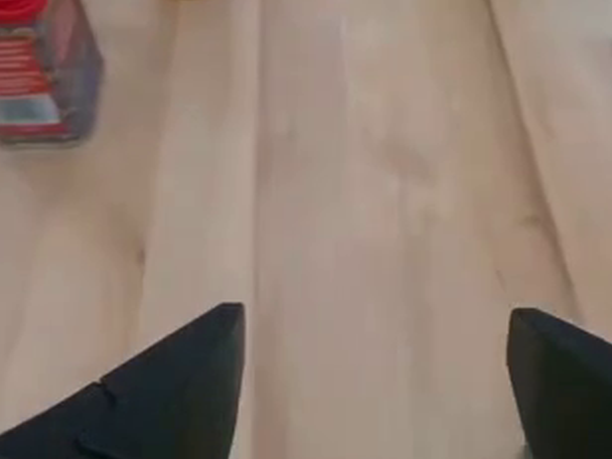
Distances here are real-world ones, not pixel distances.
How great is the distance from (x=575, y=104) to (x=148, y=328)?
243 mm

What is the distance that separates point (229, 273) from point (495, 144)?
14.8 cm

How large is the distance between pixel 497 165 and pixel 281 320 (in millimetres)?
133

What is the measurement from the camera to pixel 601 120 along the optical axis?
1.082ft

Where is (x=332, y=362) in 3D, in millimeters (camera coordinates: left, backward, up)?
(-11, -256, -52)

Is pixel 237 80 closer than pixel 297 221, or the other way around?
pixel 297 221

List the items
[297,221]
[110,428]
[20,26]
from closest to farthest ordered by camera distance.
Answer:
[110,428]
[20,26]
[297,221]

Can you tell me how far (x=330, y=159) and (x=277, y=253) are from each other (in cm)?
5.8

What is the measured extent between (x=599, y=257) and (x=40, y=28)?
25.5 cm

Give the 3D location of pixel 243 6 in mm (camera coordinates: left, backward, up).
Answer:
(36, -369, 128)

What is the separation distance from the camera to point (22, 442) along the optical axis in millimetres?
63

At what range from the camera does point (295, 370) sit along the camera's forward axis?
0.25 metres

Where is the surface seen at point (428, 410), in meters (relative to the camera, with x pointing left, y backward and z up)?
(-0.047, -0.246, -0.069)

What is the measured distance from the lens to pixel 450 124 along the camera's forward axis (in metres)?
0.33

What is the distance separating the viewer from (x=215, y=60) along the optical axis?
34.5 cm

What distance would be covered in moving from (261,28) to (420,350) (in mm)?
203

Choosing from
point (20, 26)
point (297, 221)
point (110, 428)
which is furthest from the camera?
point (297, 221)

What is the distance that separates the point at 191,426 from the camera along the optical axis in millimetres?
78

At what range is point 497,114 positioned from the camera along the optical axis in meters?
0.33

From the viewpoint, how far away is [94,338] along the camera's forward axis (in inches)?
10.18

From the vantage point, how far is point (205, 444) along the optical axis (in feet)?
0.28

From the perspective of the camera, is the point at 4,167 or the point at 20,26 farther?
the point at 4,167
